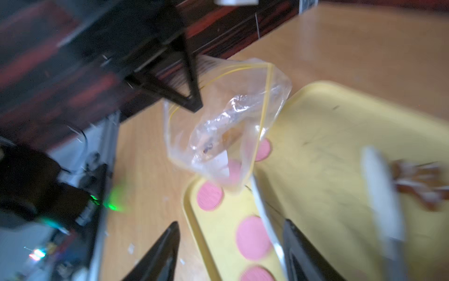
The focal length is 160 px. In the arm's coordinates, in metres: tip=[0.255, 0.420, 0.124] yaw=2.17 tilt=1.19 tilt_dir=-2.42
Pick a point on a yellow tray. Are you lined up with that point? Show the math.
Yellow tray: pixel (327, 146)
Where the gripper would land if lowered vertically: (256, 254)
Offset right in the image ≈ 0.114 m
Offset up in the image ≈ 0.115 m
Image right, in the arm's axes = (cos(yaw), sin(yaw)) = (cos(2.17), sin(2.17)) = (-0.564, 0.826)
Image up, in the arm's axes = (-sin(yaw), cos(yaw)) = (-0.826, -0.564)
Move = offset right × image right + offset up × image up = 0.114 × (-0.564, 0.826) + 0.115 × (-0.826, -0.564) = (-0.159, 0.029) m
Goal = tip + move = (0.255, 0.420) + (-0.159, 0.029) = (0.096, 0.449) m
Length of the move = √((-0.159)² + 0.029²) = 0.162 m
Lined up (within 0.02 m)? 0.162 ≥ 0.02, so no
